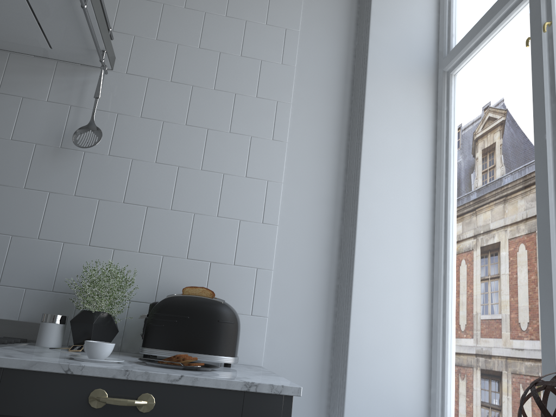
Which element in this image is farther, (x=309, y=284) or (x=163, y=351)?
(x=309, y=284)

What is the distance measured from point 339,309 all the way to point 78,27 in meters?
1.30

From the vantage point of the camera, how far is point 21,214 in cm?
164

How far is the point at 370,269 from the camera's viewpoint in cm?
171

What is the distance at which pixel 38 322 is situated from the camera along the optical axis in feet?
5.13

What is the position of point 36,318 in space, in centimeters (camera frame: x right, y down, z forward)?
(-79, 36, 157)

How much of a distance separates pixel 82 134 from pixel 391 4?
1342 millimetres

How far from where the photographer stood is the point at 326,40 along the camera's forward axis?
202 centimetres

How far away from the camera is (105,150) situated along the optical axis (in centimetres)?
174

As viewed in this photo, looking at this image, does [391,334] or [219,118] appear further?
[219,118]

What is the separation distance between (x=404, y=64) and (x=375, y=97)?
205mm

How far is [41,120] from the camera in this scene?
173 cm

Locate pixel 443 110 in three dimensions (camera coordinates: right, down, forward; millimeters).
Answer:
(644, -382, 1876)

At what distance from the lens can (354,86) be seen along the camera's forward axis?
197cm

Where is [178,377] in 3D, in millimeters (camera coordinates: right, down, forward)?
(-210, 358, 1020)

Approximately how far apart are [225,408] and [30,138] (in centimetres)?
123

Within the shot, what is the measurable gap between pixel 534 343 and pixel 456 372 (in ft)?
1.29

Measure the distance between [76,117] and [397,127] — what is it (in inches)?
47.4

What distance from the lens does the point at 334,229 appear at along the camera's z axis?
1818 mm

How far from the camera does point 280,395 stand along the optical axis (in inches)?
41.3

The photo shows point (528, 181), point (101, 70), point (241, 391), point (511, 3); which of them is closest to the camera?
point (241, 391)

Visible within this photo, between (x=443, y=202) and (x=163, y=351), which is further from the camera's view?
(x=443, y=202)

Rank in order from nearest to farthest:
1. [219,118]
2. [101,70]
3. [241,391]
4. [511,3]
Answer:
[241,391]
[511,3]
[101,70]
[219,118]
